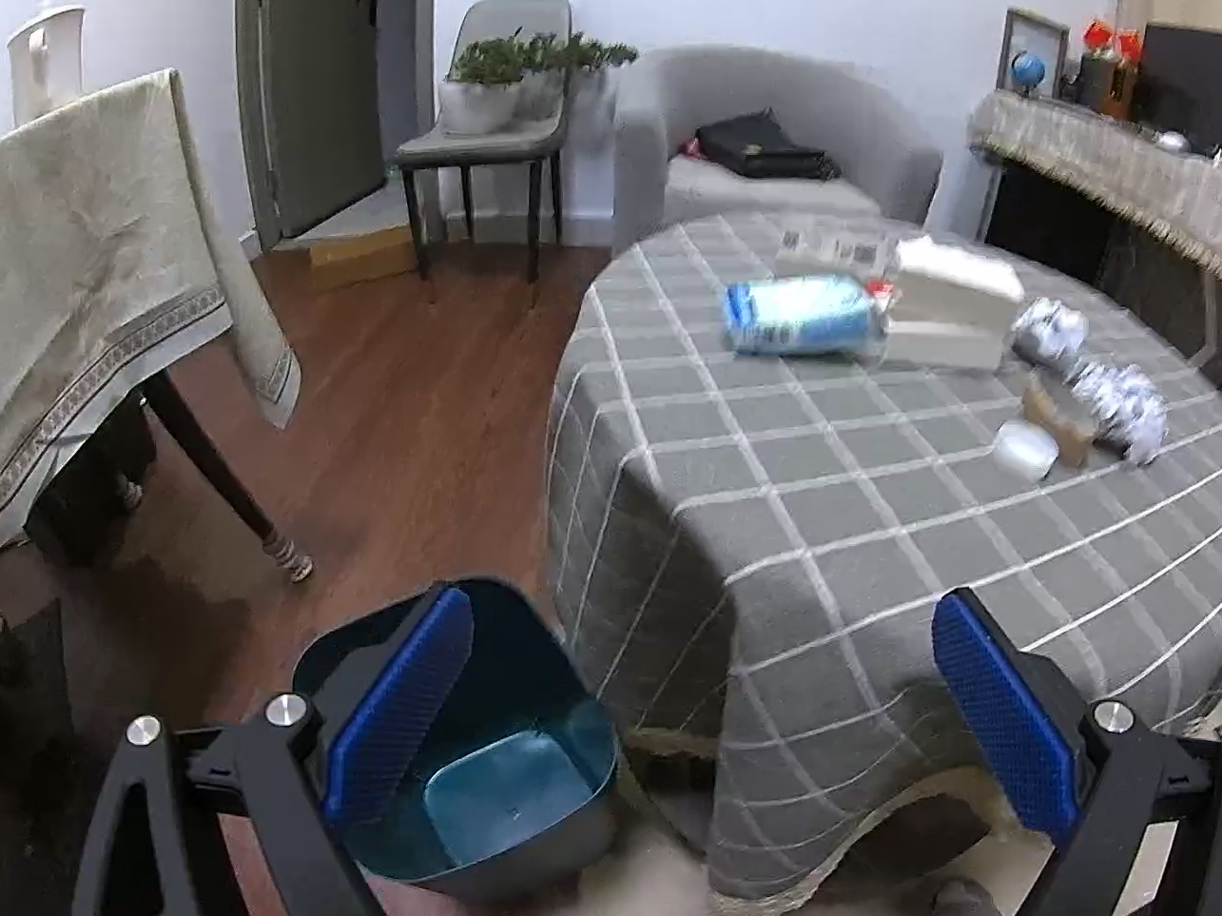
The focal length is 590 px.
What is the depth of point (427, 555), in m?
0.808
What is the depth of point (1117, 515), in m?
0.220
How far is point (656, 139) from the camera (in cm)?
106.3
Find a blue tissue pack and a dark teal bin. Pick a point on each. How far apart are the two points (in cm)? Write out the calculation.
Blue tissue pack: pixel (795, 316), depth ~ 28.9 cm
Dark teal bin: pixel (499, 809), depth ~ 51.5 cm
Gap in the image plane ~ 54.9 cm
Depth gap = 51.5 - 28.9 = 22.6 cm
Total distance = sqrt(gap in the image plane**2 + depth gap**2) = sqrt(54.9**2 + 22.6**2) = 59.4 cm
